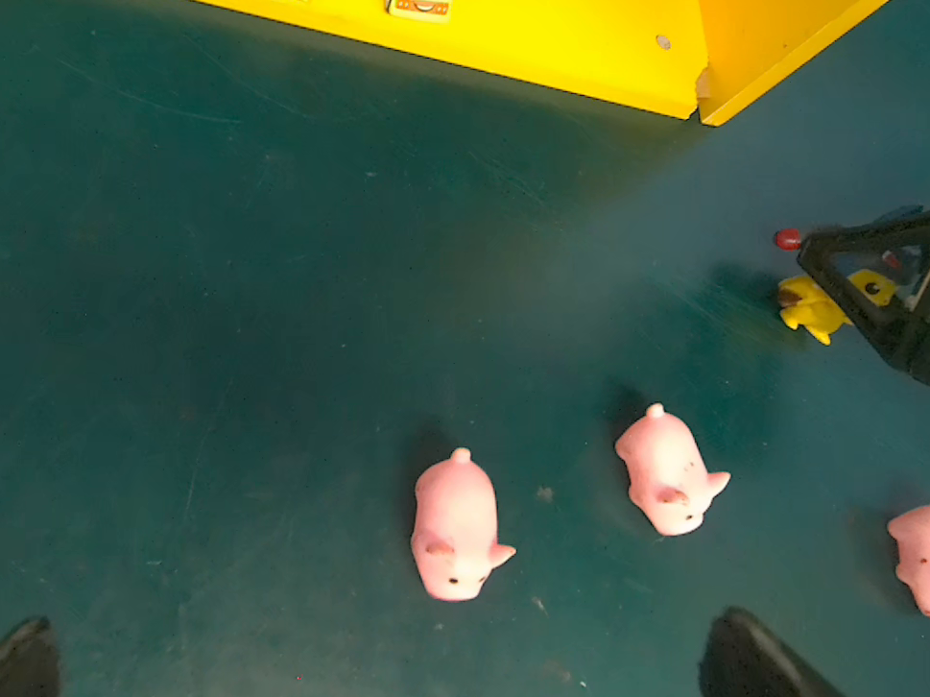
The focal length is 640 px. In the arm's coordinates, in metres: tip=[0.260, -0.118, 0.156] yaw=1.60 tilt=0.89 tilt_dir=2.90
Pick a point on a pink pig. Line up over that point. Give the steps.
Pink pig: at (454, 527)
Going straight down, the gripper lands at: (249, 573)
Offset right in the picture ≈ 0.067 m
Offset up in the picture ≈ 0.014 m
Picture right, in the arm's axes = (cos(yaw), sin(yaw)) = (cos(1.60), sin(1.60)) = (-0.029, 1.000)
Picture up, in the arm's axes = (-sin(yaw), cos(yaw)) = (-1.000, -0.029)
Move = offset right × picture right + offset up × picture up = 0.067 × (-0.029, 1.000) + 0.014 × (-1.000, -0.029) = (-0.016, 0.067) m
New position = tip + move = (0.260, -0.118) + (-0.016, 0.067) = (0.244, -0.051) m
Distance to move = √((-0.016)² + 0.067²) = 0.069 m
Lined up before moving (within 0.02 m)? 0.069 ≥ 0.02, so no
